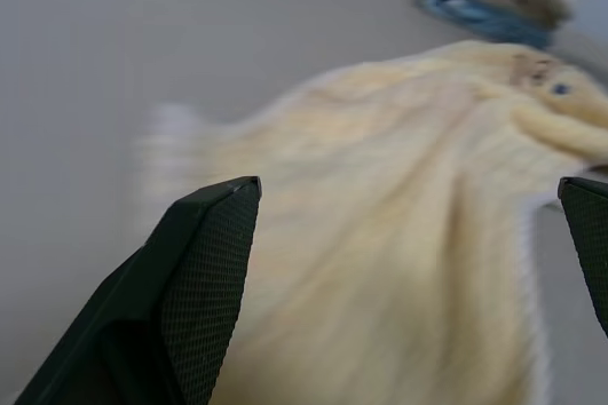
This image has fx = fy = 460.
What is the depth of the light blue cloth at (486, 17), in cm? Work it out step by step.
Actual span ≈ 3.6 cm
Edges: (478, 33), (492, 6)
Span in pixels = √((492 − 478)² + (33 − 6)²) = 30 px
Distance from the camera = focal length × actual span ÷ span in pixels = 460 × 3.6 ÷ 30 = 55.2 cm
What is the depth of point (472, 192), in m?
0.23
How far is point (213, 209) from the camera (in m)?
0.08
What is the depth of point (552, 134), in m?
0.30
